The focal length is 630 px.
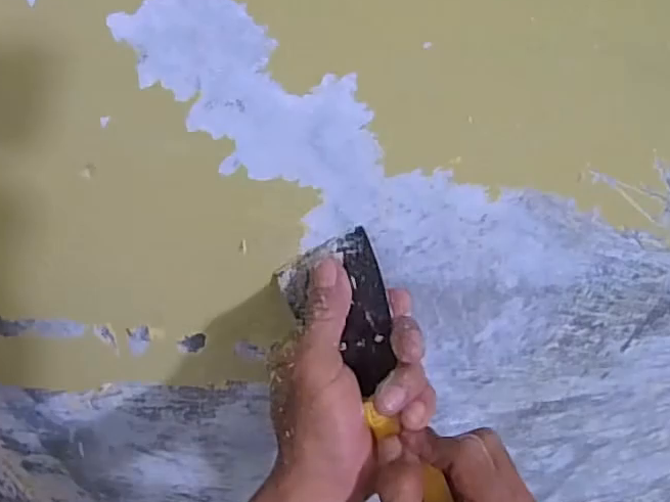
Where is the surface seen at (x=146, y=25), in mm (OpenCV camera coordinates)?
(-81, -98, 252)

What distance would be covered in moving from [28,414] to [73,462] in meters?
0.12

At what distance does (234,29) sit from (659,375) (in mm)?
457

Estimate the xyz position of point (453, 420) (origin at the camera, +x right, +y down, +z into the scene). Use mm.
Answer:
(103, 145, 520)

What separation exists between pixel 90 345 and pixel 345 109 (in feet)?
0.89

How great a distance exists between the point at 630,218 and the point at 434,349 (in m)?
0.16

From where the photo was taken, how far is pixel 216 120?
0.953 feet

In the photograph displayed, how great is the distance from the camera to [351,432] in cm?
31.7

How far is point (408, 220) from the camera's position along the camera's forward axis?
345mm

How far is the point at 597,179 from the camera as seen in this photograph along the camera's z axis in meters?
0.32

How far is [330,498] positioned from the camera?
12.62 inches

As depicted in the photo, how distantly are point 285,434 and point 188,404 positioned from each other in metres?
0.20

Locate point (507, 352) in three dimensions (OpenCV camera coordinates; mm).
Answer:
(128, 76, 450)

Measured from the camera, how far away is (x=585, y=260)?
1.230ft

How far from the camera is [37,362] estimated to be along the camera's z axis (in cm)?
46.3

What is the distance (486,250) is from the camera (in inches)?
14.38

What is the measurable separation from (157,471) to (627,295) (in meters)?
0.48

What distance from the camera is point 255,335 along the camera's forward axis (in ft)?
1.41
